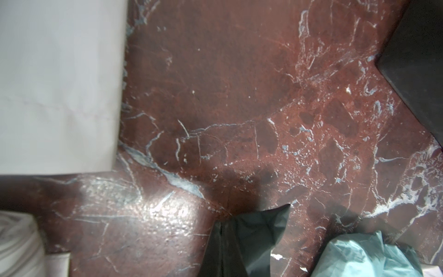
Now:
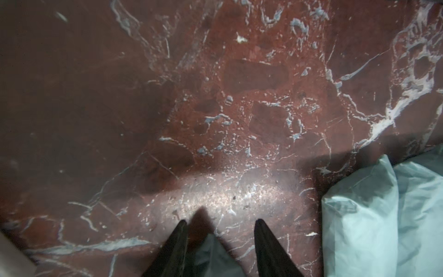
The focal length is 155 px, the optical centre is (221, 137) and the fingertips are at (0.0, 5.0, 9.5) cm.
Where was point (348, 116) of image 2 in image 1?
[369, 188]
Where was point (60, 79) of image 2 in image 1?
[244, 29]
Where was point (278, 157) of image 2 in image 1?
[320, 188]
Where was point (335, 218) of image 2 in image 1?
[339, 261]
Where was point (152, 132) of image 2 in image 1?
[266, 110]
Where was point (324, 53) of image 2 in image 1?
[379, 134]
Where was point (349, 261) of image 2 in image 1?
out of view
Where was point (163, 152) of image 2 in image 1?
[262, 130]
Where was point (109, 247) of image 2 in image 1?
[174, 181]
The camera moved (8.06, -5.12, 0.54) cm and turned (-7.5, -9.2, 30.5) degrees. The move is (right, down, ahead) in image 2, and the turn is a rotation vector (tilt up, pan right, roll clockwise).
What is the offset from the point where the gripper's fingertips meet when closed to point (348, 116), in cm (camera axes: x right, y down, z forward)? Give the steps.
Same point in image 1: (369, 188)
Lens distortion: small
Corrected for the turn = (369, 188) rotated by (7.5, 9.2, -30.5) degrees = (426, 70)
Disparity in x = 426 - 348 = 78 px
Pixels from centre = 426 - 221 = 205 px
Depth = (focal length · move right - pixels from centre · move ahead) / disparity = (155 · 8.06 - 205 · 0.54) / 78 = (1249.3 - 110.7) / 78 = 1138.6 / 78 = 14.6 cm
Right of the camera = (x - centre x) · depth / focal length = (348 - 221) · 14.6 / 155 = 12.0 cm
Down from the camera = (y - centre y) · depth / focal length = (116 - 137) · 14.6 / 155 = -2.0 cm
From the fingertips = (right, down, depth) - fingertips = (12.0, -2.0, 14.6) - (0.0, 5.0, 9.5) = (12.0, -7.0, 5.1) cm
Would the fingertips close on that exact spot? no
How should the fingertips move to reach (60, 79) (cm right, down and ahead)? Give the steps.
Same point in image 1: (244, 29)
Lens distortion: small
Corrected for the turn = (244, 29) rotated by (7.5, 9.2, -30.5) degrees = (201, -8)
Disparity in x = 201 - 60 = 141 px
Pixels from centre = 201 - 221 = -20 px
Depth = (focal length · move right - pixels from centre · move ahead) / disparity = (155 · 8.06 - (-20) · 0.54) / 141 = (1249.3 - (-10.8)) / 141 = 1260.1 / 141 = 8.9 cm
Right of the camera = (x - centre x) · depth / focal length = (60 - 221) · 8.9 / 155 = -9.2 cm
Down from the camera = (y - centre y) · depth / focal length = (79 - 137) · 8.9 / 155 = -3.3 cm
From the fingertips = (right, down, depth) - fingertips = (-9.2, -3.3, 8.9) - (0.0, 5.0, 9.5) = (-9.2, -8.3, -0.6) cm
Would the fingertips close on that exact spot? no
